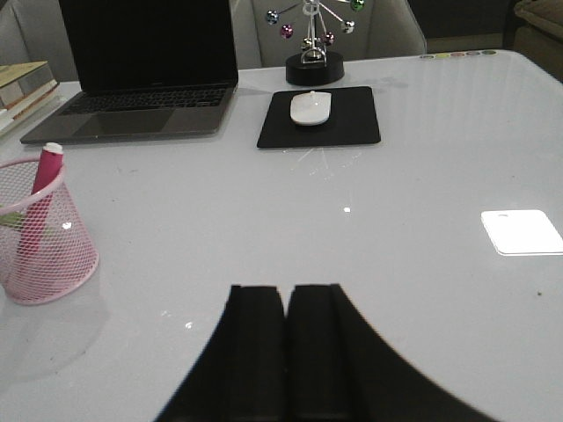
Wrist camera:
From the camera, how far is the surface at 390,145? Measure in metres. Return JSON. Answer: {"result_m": 0.555}
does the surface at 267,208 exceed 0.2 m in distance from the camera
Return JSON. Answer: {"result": true}
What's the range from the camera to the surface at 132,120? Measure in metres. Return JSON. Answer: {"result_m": 0.680}
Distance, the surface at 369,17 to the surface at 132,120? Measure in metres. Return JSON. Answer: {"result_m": 0.583}
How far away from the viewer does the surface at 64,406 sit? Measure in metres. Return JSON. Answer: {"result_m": 0.295}
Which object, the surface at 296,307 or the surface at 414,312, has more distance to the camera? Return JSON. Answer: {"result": "surface at 414,312"}
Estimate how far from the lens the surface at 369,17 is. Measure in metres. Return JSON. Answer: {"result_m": 0.961}
